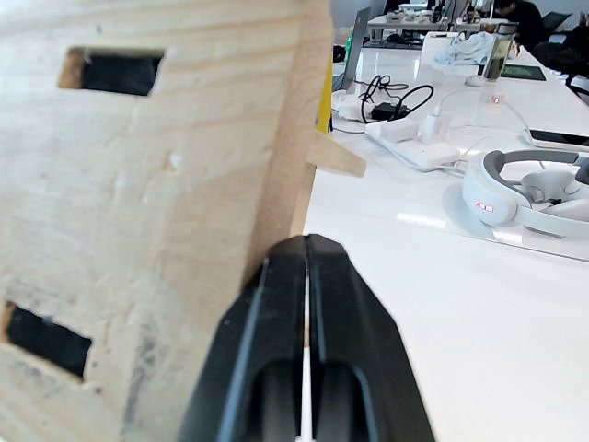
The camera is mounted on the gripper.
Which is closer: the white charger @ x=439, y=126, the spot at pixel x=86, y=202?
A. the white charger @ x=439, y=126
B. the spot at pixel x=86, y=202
B. the spot at pixel x=86, y=202
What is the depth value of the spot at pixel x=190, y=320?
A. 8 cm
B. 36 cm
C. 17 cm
A. 8 cm
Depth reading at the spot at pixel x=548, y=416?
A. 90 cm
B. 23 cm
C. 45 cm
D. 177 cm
B. 23 cm
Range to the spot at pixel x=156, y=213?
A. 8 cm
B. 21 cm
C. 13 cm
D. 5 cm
A. 8 cm
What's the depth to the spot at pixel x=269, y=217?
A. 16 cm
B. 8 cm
B. 8 cm
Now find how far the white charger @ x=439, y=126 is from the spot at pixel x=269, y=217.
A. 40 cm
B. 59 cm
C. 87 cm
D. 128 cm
B. 59 cm
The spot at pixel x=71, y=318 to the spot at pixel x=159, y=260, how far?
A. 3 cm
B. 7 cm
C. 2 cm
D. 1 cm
A. 3 cm
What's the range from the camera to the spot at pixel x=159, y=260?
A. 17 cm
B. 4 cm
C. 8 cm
C. 8 cm
